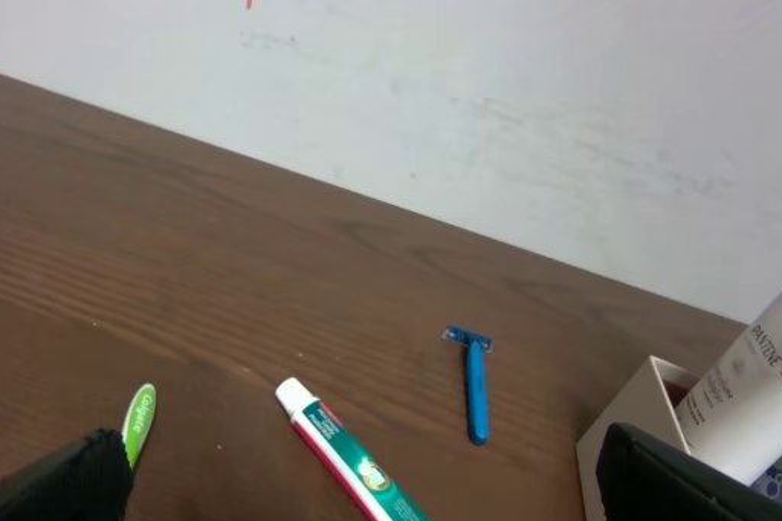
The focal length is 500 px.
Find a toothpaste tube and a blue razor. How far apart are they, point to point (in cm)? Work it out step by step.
Toothpaste tube: pixel (397, 518), depth ≈ 25.2 cm
Blue razor: pixel (478, 343), depth ≈ 40.2 cm
Gap across the image ≈ 10.6 cm
Depth gap = 40.2 − 25.2 = 15.0 cm
Straight-line distance = √(gap across the image² + depth gap²) = √(10.6² + 15.0²) = 18.4 cm
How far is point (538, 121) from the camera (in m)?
0.54
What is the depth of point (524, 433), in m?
0.35
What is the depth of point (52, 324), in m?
0.31
